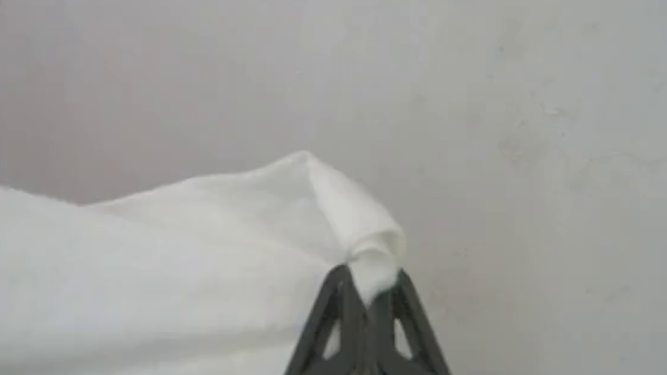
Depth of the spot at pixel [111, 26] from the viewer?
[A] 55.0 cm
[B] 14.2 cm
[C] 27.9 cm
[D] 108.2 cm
[C] 27.9 cm
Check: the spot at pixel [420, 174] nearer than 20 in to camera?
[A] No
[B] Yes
[B] Yes
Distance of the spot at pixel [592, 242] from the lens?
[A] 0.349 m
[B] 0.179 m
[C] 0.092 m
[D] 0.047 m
[A] 0.349 m
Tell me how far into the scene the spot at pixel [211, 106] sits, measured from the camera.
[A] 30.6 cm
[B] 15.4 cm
[A] 30.6 cm
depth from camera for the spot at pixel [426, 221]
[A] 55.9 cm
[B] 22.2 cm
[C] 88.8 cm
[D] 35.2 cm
[D] 35.2 cm
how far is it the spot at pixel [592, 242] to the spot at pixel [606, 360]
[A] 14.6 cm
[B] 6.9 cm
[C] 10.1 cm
[A] 14.6 cm
